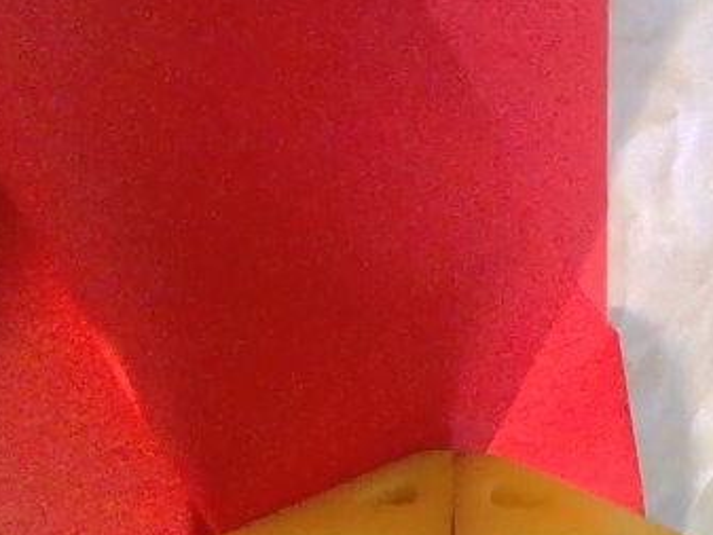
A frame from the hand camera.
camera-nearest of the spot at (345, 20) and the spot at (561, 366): The spot at (345, 20)
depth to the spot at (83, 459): 7.0 centimeters
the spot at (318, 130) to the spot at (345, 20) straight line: 1.0 centimeters
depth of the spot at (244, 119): 6.7 centimeters
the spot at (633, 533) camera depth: 7.2 centimeters
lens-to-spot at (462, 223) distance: 8.3 centimeters
